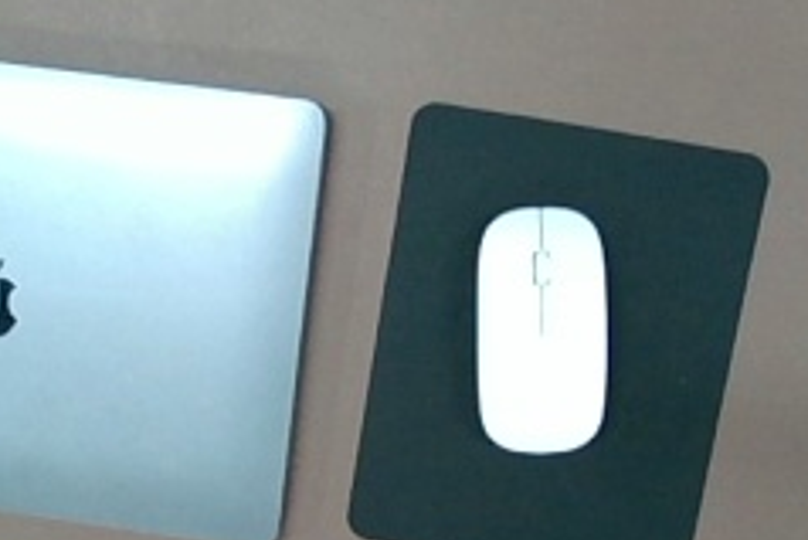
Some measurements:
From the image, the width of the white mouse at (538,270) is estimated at 5.7 cm.
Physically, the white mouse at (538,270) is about 11.1 cm in length.
